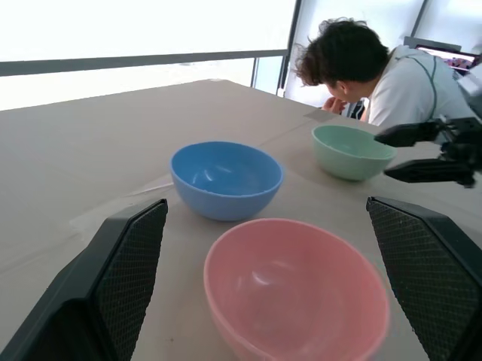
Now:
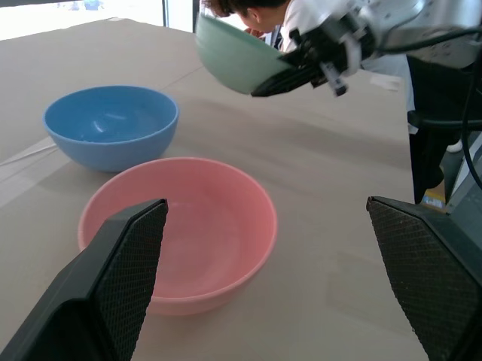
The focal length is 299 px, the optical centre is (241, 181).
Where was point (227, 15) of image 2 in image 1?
[316, 84]
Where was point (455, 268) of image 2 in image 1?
on the gripper
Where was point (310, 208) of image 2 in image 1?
hidden
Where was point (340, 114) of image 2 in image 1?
[436, 196]
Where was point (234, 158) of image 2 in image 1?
[331, 226]
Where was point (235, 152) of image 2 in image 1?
[331, 220]
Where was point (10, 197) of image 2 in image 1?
hidden
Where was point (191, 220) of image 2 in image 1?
[293, 284]
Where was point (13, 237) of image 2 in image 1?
hidden
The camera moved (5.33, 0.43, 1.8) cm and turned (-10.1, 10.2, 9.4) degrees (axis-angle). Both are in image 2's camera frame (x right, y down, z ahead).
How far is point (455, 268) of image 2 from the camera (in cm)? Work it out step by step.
Same point in image 1: it moves with the camera, so can't triangulate
Depth by eye ≈ 6.2 cm
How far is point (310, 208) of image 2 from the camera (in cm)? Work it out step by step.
Same point in image 1: hidden, so can't triangulate
Depth by eye ≈ 30.5 cm
